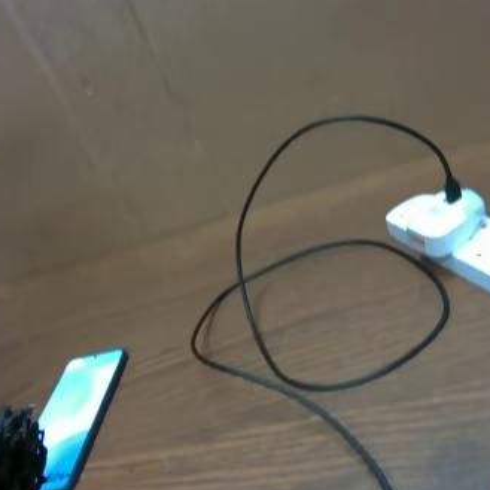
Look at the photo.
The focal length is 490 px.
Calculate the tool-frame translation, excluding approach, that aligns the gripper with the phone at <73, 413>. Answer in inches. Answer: 8.1 inches left, 10.0 inches down
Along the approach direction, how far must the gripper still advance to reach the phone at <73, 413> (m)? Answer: About 0.288 meters
